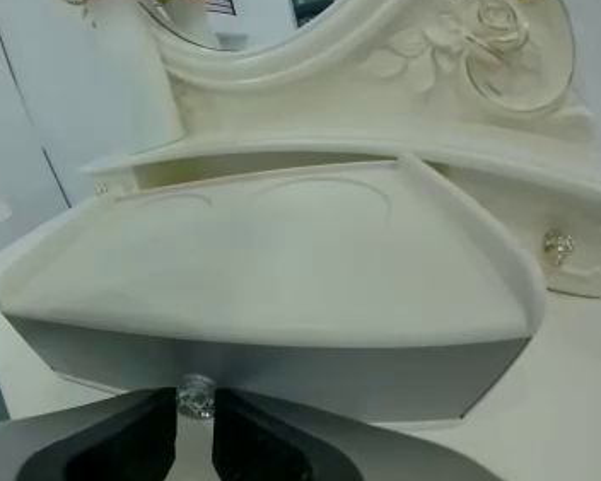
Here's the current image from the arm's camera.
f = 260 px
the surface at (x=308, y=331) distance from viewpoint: 7.3 centimetres
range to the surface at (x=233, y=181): 18.5 centimetres
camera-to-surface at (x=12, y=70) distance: 47.7 centimetres
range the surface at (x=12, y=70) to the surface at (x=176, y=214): 118.4 centimetres
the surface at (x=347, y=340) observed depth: 7.2 centimetres
